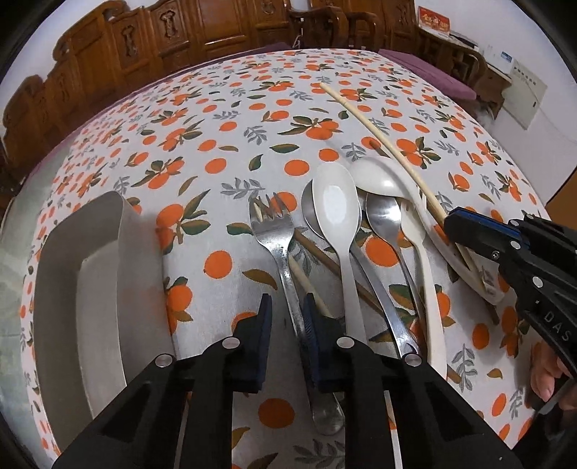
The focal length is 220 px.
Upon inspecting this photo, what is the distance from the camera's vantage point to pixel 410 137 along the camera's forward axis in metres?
0.207

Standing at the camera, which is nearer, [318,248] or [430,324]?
[430,324]

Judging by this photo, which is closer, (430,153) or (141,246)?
(141,246)

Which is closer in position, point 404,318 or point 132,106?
point 404,318

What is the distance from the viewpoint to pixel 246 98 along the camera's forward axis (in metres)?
0.258

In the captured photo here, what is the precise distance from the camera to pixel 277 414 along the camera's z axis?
0.337 ft

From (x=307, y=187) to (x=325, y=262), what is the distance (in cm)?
5.5

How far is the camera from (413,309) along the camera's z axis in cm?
12.6

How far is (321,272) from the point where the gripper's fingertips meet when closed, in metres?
0.031

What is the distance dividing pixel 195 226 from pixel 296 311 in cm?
10.1

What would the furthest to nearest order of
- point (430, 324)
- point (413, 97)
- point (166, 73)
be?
1. point (166, 73)
2. point (413, 97)
3. point (430, 324)

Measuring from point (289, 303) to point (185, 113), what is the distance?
0.992ft

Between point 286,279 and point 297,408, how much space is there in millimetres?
82

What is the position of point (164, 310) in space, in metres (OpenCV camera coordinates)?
(-0.084, 0.044, 0.129)

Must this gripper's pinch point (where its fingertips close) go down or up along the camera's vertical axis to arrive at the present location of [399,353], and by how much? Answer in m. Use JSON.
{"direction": "down", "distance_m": 0.032}

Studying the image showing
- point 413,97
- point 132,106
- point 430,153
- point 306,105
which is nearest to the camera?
point 430,153

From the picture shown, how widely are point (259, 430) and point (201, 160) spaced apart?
23.1 centimetres

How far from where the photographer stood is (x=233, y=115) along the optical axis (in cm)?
23.8

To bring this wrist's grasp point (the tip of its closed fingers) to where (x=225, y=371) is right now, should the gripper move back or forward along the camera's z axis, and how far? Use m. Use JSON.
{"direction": "back", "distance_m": 0.065}

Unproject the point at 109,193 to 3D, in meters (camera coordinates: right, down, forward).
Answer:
(-0.128, -0.037, 0.118)

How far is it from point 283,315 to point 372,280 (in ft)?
0.201

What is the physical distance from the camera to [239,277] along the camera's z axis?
0.143 meters

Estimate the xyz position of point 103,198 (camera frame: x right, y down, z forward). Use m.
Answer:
(-0.136, -0.034, 0.119)

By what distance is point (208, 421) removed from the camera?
4.3cm

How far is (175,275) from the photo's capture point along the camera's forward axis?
0.146 metres

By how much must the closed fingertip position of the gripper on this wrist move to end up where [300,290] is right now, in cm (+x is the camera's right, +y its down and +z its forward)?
(0.8, -0.7, 0.6)

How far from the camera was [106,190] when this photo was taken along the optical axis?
7.79 inches
